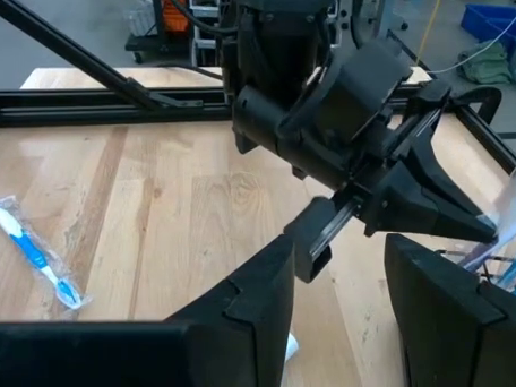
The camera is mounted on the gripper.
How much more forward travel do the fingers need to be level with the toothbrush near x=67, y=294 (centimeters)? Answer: 17.2
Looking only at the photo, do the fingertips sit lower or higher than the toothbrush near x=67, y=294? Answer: higher
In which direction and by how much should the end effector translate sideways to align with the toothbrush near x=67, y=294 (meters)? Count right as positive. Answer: -0.222
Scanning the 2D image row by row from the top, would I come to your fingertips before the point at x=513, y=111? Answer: no
